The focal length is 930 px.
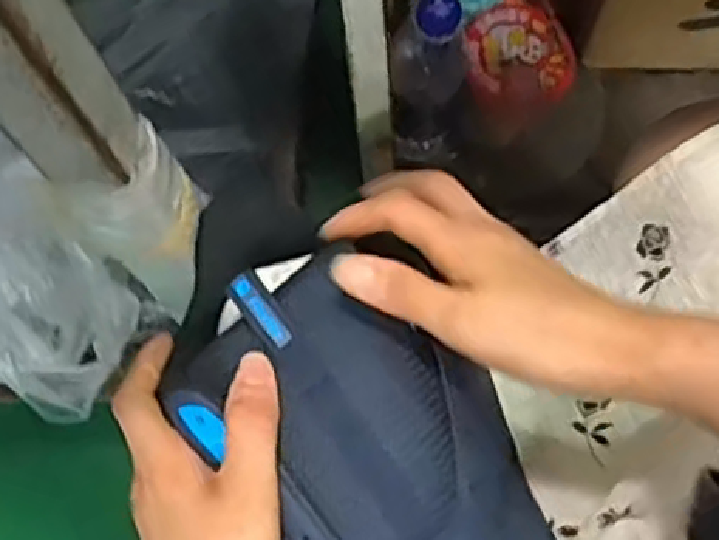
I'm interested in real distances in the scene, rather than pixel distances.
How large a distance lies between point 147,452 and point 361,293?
114 mm

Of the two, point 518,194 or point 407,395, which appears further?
point 518,194

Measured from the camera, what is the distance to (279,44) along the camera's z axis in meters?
0.861

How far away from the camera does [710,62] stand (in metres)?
0.858

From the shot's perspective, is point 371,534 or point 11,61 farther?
point 371,534

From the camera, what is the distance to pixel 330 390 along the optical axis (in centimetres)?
39.9

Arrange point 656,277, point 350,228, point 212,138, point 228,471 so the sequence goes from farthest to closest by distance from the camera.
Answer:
1. point 212,138
2. point 656,277
3. point 350,228
4. point 228,471

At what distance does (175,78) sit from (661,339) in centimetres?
53.2

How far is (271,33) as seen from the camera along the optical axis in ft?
2.813

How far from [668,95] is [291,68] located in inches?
14.26

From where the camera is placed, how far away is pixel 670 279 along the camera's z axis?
468 mm

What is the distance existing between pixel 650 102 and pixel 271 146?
367 millimetres

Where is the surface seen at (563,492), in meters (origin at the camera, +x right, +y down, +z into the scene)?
(0.102, 0.110, 0.466)

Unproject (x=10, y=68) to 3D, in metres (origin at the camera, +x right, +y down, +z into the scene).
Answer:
(-0.097, -0.056, 0.258)

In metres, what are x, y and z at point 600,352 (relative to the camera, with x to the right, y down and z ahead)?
(0.090, 0.030, 0.345)

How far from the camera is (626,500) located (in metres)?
0.433

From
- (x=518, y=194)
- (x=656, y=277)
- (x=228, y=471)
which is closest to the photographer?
(x=228, y=471)

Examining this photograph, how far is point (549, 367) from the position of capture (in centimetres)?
35.1

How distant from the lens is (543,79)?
72.6 cm

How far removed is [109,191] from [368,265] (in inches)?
4.18

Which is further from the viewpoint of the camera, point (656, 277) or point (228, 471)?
point (656, 277)

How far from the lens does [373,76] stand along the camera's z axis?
538mm

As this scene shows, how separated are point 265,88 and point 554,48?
268 millimetres
